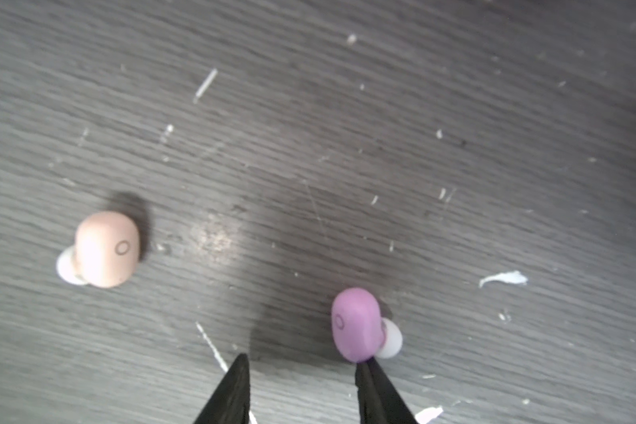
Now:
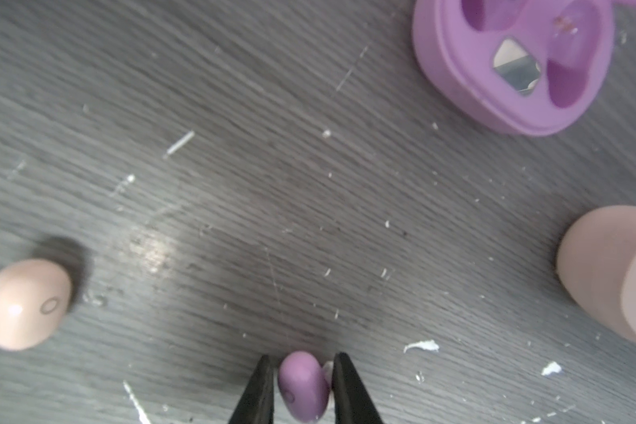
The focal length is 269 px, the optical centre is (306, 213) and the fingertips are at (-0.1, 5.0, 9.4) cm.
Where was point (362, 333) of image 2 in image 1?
[425, 267]
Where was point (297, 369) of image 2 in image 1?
[354, 304]
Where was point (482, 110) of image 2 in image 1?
out of view
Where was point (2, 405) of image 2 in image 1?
[110, 342]
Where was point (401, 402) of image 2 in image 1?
[483, 345]
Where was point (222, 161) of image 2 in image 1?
[247, 94]
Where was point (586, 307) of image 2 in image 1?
out of view
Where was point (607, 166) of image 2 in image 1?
out of view
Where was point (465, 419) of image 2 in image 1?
[574, 368]
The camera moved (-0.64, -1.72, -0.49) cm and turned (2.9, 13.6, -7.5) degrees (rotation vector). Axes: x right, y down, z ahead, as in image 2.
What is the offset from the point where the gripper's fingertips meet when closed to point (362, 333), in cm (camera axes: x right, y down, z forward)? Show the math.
In image 1: (425, 267)
Lens distortion: small, but non-square pixels can throw off triangulation
Estimated depth ≈ 10.2 cm
Right of the camera ≈ 2.2 cm
Down from the camera ≈ 4.3 cm
Offset = (right, down, depth) − fingertips = (2.2, 4.3, 10.2) − (-0.1, 5.0, 9.4) = (2.3, -0.7, 0.8) cm
Is that point where the fingertips would close? maybe
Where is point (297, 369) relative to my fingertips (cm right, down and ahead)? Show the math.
In image 1: (354, 304)
Lens distortion: small, but non-square pixels can throw off triangulation
Estimated depth ≈ 9.3 cm
Right of the camera ≈ -0.3 cm
Down from the camera ≈ 5.0 cm
Offset = (right, down, depth) − fingertips = (-0.3, 5.0, 9.3) − (-0.1, 5.0, 9.4) = (-0.2, 0.0, -0.1) cm
Is that point where the fingertips would close? yes
